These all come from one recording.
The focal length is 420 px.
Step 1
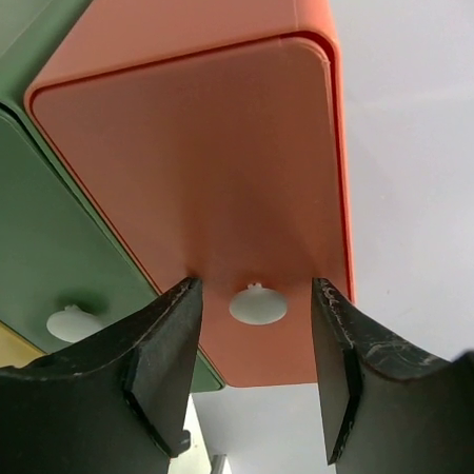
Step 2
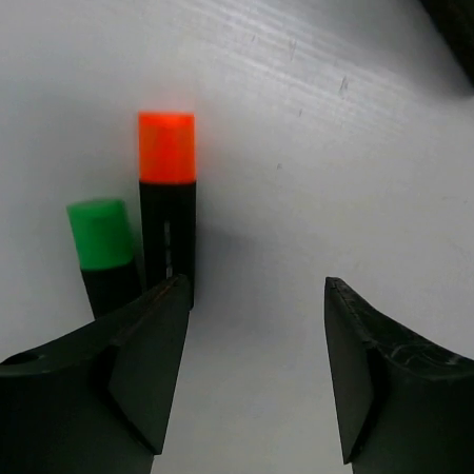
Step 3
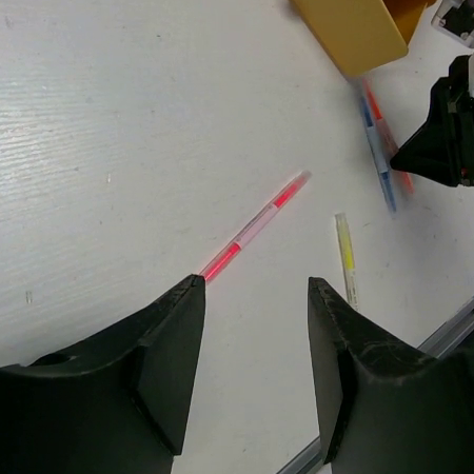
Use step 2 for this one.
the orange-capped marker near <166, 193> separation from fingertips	0.077 m
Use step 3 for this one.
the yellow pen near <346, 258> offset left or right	0.075 m to the right
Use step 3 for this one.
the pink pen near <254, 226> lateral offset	0.008 m to the left
